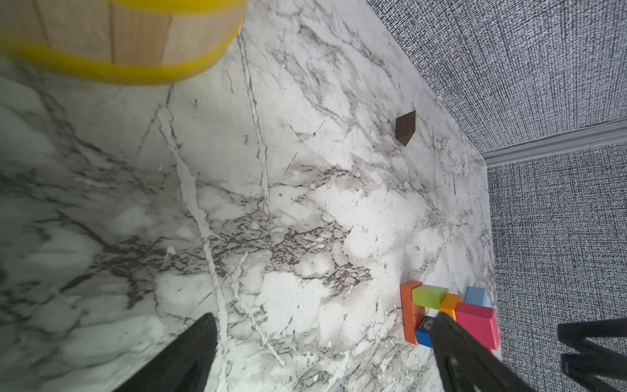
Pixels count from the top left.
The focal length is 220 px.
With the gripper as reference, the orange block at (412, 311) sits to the right.
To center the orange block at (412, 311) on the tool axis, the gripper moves 0.105 m to the right and 0.131 m down.
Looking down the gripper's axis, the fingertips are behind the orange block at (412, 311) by 0.110 m.
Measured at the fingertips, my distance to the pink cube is 0.186 m.
